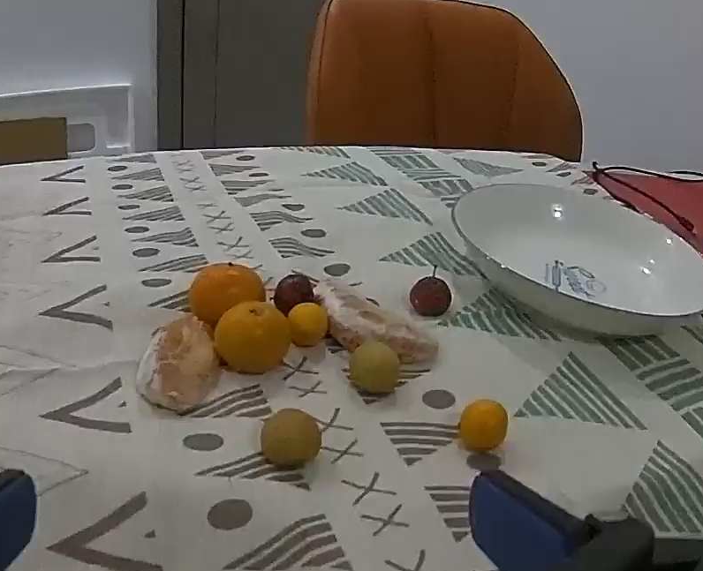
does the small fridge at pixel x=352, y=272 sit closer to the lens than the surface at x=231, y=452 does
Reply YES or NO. not found
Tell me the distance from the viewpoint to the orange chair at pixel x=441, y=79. 38.5 inches
